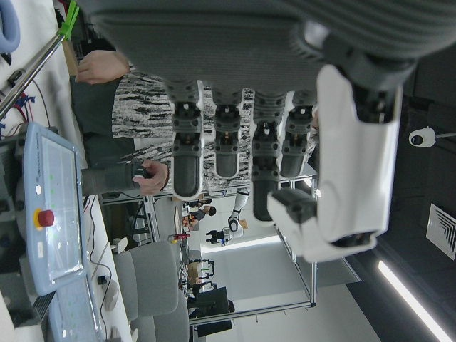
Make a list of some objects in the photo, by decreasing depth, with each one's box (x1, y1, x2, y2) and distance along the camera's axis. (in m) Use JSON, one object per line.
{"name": "gray office chair", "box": [113, 242, 178, 321], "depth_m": 2.054}
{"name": "metal rod", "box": [0, 33, 65, 120], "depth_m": 0.793}
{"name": "blue ring", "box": [0, 0, 20, 53], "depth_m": 0.523}

